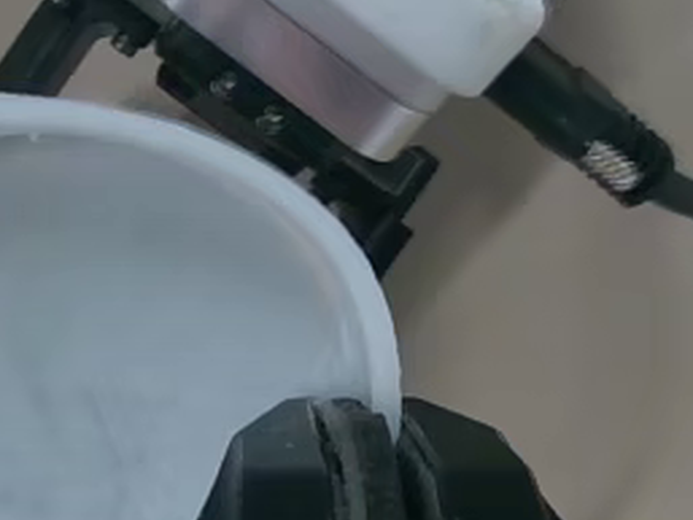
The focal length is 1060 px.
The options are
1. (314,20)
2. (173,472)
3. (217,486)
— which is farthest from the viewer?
(314,20)

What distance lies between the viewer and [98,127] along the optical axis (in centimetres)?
8.8

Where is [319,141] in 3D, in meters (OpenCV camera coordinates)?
(-0.004, -0.017, 0.159)

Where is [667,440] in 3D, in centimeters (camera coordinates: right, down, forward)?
(8.1, 4.6, 27.1)

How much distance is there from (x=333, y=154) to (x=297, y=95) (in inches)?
0.96

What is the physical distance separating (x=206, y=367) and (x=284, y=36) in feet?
0.162

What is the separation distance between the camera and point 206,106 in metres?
0.160

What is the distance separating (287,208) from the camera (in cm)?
10.0

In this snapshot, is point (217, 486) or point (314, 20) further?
point (314, 20)

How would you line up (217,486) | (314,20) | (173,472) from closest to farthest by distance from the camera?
(217,486), (173,472), (314,20)

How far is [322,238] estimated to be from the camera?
0.101m

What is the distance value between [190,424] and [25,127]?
0.034 m

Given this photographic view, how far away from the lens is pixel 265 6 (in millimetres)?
131

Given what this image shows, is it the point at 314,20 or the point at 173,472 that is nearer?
the point at 173,472

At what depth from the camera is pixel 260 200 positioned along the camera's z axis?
0.099 meters

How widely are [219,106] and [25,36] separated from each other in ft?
0.133

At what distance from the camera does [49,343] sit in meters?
0.101

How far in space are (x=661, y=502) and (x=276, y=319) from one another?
0.197m

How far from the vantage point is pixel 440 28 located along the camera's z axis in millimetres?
126

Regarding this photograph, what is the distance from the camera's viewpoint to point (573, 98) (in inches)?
5.71

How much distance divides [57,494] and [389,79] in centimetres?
6.4

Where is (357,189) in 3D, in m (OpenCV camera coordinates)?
(0.001, -0.011, 0.169)
